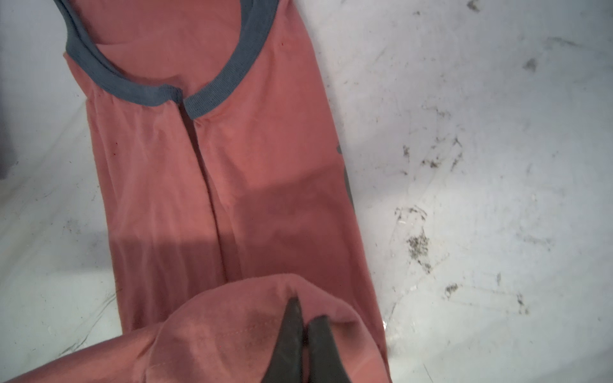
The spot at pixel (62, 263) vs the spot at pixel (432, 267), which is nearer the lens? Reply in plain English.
The spot at pixel (432, 267) is in front.

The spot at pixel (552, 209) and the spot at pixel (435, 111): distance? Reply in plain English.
About 9.8 cm, straight-line.

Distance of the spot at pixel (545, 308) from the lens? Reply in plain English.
It's 14.8 cm away.

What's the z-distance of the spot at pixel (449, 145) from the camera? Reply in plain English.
15.9 cm.

